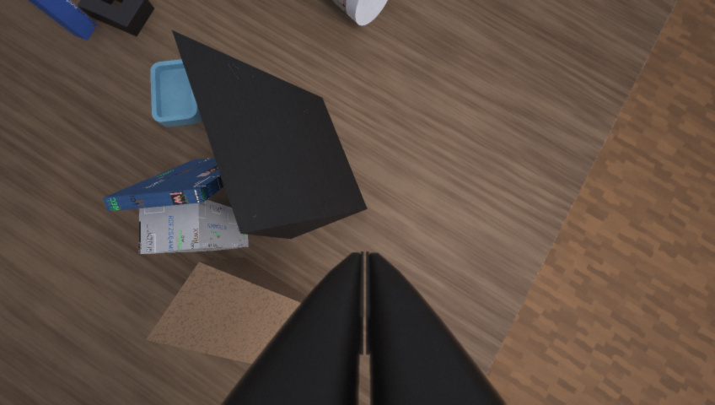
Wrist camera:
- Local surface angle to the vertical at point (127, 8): 90 degrees
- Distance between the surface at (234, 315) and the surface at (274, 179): 0.12 m
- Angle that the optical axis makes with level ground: 81 degrees
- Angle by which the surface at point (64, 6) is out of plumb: 0 degrees
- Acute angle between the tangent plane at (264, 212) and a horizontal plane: 58 degrees
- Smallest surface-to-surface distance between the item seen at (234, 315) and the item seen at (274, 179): 0.04 m
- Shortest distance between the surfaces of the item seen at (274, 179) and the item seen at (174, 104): 0.05 m
